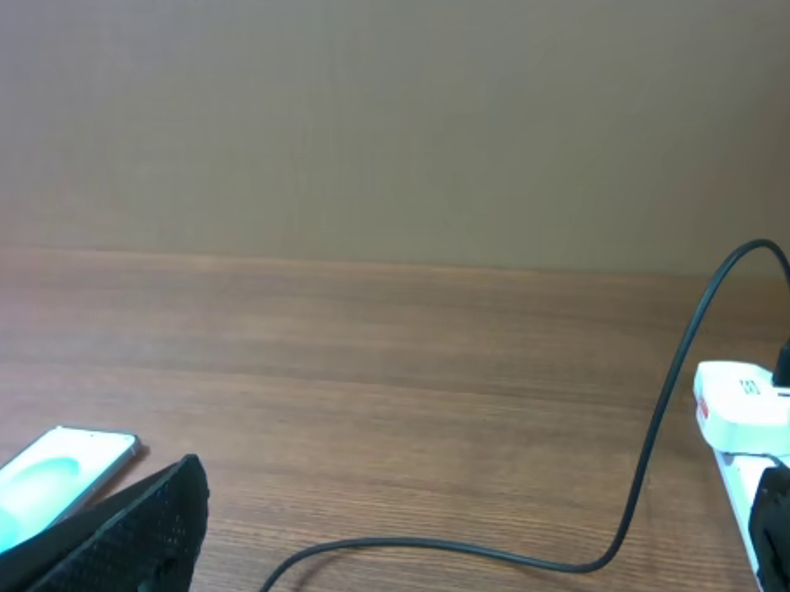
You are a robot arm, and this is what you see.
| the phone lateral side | Left |
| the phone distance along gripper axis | 17.9 cm |
